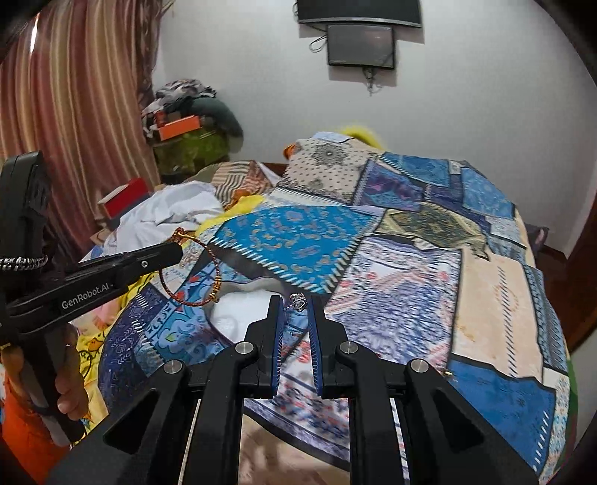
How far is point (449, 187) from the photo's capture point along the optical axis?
0.584m

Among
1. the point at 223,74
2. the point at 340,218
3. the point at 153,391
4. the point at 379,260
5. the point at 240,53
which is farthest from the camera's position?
the point at 223,74

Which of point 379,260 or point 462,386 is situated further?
point 379,260

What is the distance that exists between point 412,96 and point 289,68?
0.790 m

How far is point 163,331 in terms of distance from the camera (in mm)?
258

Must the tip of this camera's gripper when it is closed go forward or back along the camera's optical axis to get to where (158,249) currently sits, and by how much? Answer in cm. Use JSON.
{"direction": "forward", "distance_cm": 2.4}

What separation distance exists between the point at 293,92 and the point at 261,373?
1.608 metres

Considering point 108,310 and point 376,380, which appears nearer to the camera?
point 376,380

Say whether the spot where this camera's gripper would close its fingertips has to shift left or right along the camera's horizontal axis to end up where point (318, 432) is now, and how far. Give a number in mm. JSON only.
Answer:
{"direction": "right", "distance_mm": 18}

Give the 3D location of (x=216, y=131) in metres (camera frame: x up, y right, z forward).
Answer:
(0.855, -0.552, 1.488)

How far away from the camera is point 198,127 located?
1.306 meters

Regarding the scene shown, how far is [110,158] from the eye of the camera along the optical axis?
1.230 meters

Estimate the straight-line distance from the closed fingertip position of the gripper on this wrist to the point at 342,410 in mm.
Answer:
98

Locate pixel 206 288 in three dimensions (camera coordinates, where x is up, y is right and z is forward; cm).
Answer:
(-5.7, -11.8, 30.4)

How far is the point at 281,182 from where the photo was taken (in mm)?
662

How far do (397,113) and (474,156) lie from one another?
1.853 ft

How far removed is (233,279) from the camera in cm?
31.6

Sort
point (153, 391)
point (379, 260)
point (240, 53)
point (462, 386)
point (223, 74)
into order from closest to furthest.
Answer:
point (153, 391) < point (462, 386) < point (379, 260) < point (240, 53) < point (223, 74)

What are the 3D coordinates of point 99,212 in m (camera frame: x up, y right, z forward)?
(0.247, -1.368, 1.216)

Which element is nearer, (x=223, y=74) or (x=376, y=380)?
(x=376, y=380)

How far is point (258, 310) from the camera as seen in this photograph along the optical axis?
25.2 cm

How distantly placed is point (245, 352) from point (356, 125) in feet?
4.940

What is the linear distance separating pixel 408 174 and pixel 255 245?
56.6 centimetres

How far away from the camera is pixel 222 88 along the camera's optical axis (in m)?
1.408

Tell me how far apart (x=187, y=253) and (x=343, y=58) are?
131.5cm

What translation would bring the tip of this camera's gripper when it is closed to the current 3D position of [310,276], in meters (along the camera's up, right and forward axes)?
(-0.005, 0.026, 0.189)

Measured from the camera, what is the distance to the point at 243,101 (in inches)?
56.40
